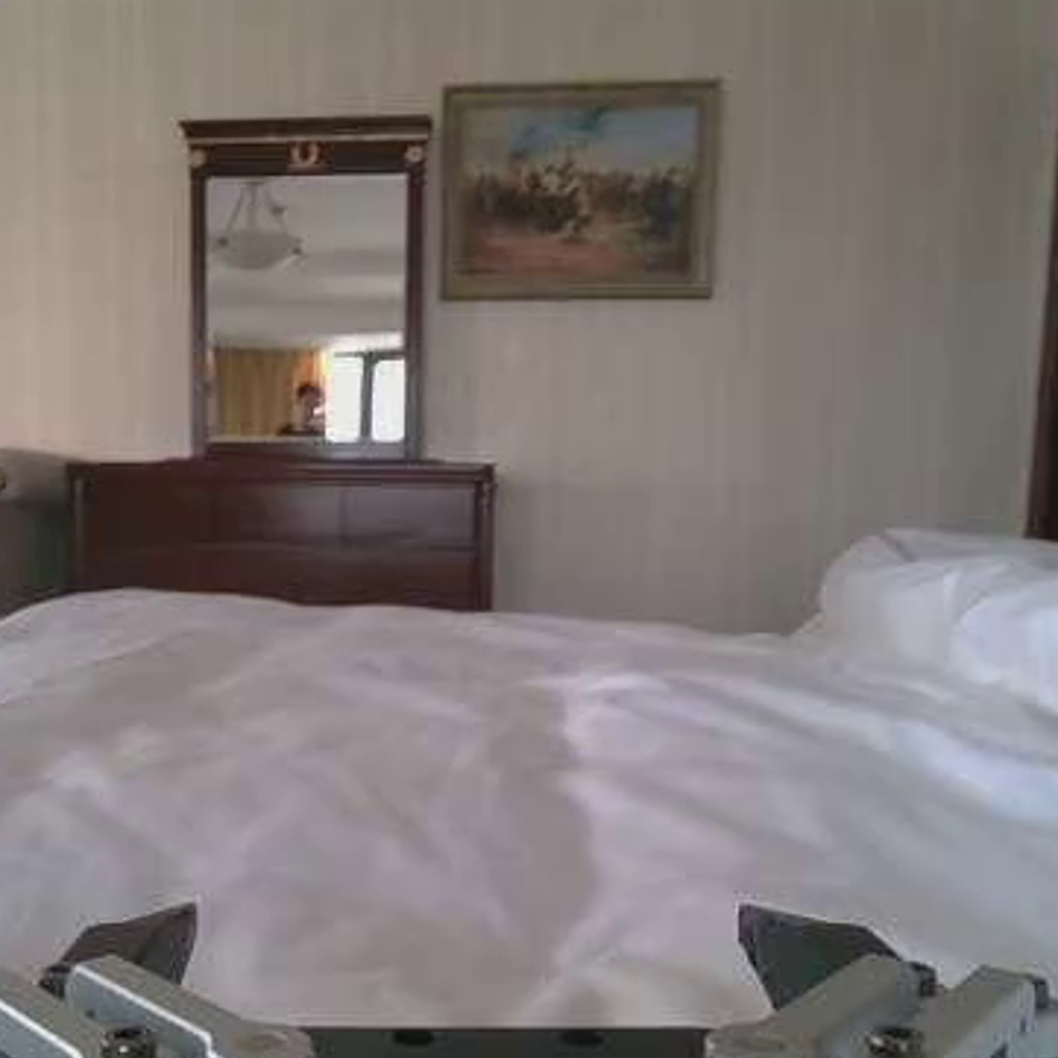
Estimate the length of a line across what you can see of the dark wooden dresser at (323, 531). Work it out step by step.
Actual size: about 113.9 cm
Edges: (75, 524), (491, 537)
Size in pixels = sqrt((491 - 75)^2 + (537 - 524)^2) = 416 px
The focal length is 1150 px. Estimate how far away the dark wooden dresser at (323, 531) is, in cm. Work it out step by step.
Distance = focal length * actual size / size in pixels = 1150 * 113.9 / 416 = 314.9 cm
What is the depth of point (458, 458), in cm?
350.0
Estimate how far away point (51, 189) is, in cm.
349.2
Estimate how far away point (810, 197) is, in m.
3.309
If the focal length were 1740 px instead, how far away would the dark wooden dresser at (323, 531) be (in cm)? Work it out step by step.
Distance = focal length * actual size / size in pixels = 1740 * 113.9 / 416 = 476.4 cm
